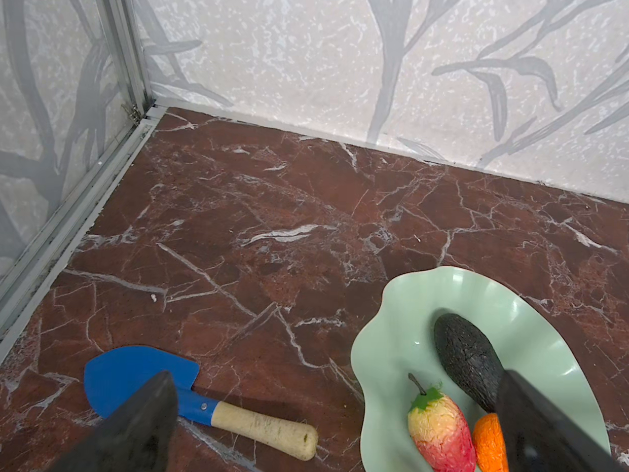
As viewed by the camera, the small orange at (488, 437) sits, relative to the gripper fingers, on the right.
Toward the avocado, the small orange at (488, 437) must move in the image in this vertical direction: up.
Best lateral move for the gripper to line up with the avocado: right.
